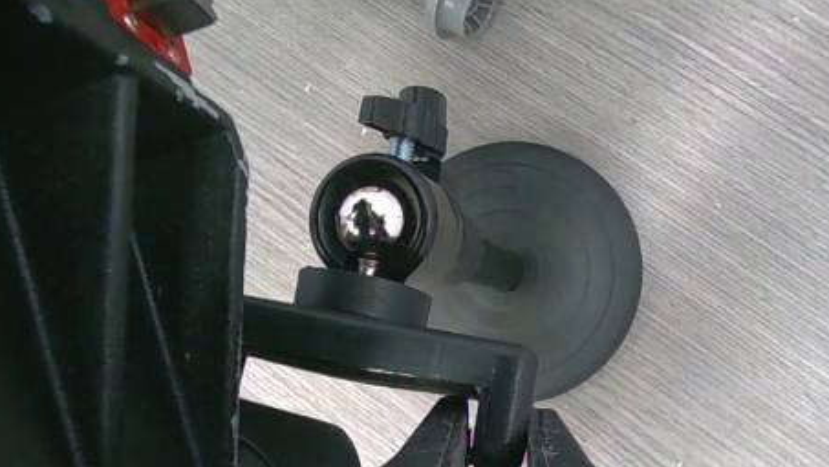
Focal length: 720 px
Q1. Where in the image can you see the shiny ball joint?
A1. (370, 217)

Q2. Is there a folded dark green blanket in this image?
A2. no

